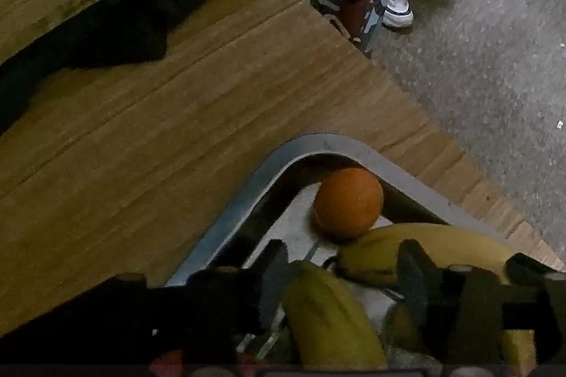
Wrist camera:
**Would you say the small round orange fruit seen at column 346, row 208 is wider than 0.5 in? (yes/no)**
yes

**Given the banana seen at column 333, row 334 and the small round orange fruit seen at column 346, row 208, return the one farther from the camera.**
the small round orange fruit

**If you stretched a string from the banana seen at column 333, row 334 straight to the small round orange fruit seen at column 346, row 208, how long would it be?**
2.3 in

